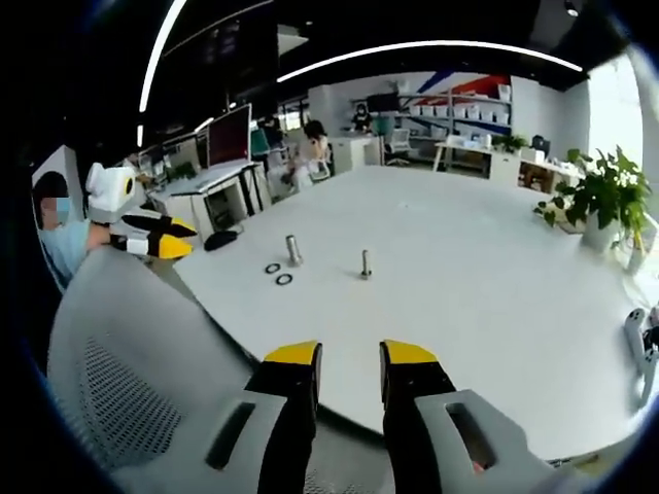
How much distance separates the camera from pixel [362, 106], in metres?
4.591 metres

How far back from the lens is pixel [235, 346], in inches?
11.6 inches

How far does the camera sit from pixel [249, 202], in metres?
1.001 metres

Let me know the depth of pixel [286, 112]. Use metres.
6.106 metres

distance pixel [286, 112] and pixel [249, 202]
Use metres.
6.778 metres

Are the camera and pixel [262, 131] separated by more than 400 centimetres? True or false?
false

